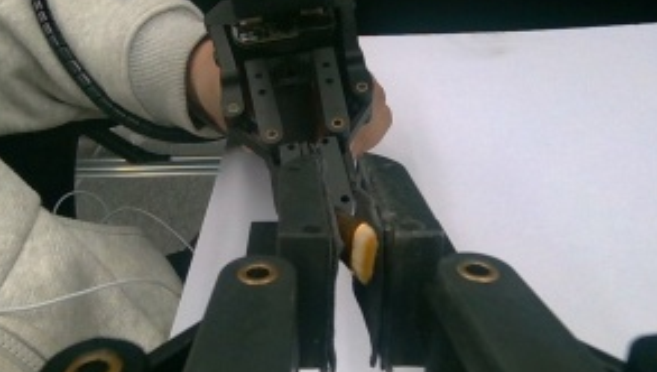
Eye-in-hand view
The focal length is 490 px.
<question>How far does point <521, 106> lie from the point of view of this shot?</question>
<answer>about 38.7 cm</answer>
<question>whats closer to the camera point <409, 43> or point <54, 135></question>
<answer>point <54, 135></answer>
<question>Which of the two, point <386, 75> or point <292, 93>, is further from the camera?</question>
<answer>point <386, 75></answer>
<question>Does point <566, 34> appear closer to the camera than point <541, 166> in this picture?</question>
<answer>no</answer>
